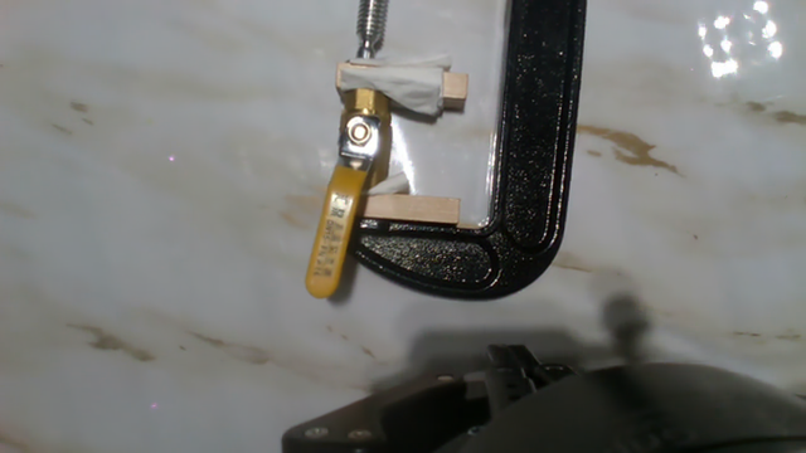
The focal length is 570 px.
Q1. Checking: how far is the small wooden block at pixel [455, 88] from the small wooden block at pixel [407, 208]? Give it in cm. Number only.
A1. 7.4

